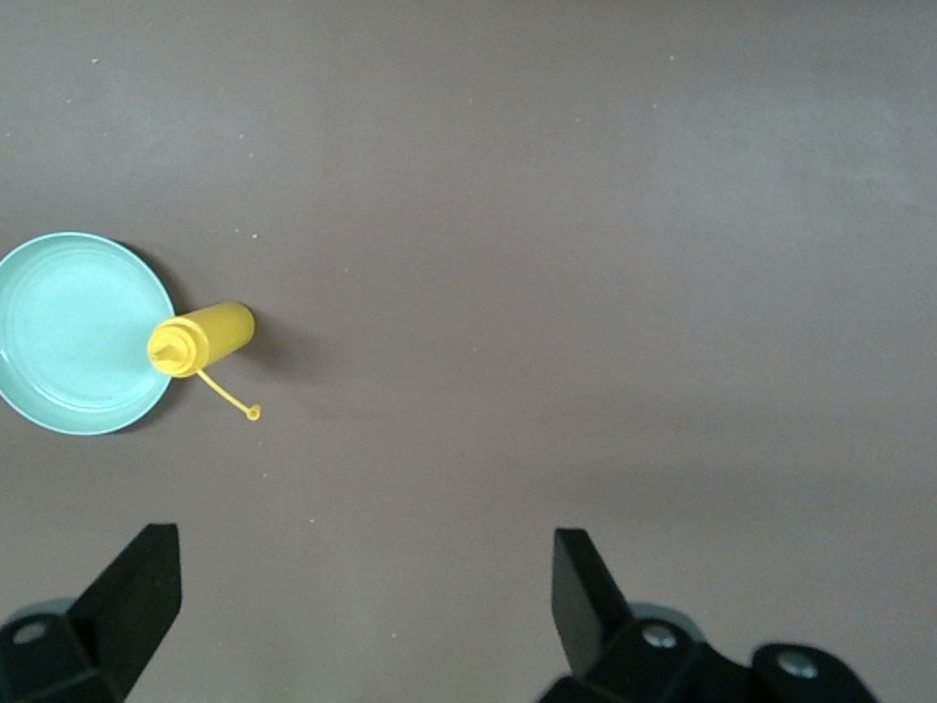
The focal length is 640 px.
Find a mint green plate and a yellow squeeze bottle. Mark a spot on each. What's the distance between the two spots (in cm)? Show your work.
Mint green plate: pixel (71, 307), depth ≈ 62.7 cm
Yellow squeeze bottle: pixel (188, 341), depth ≈ 48.0 cm
Gap across the image ≈ 17.1 cm
Depth gap = 62.7 - 48.0 = 14.7 cm
Straight-line distance = √(gap across the image² + depth gap²) = √(17.1² + 14.7²) = 22.5 cm
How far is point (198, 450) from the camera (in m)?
0.648
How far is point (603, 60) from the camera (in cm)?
59.2
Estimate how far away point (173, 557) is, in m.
0.147
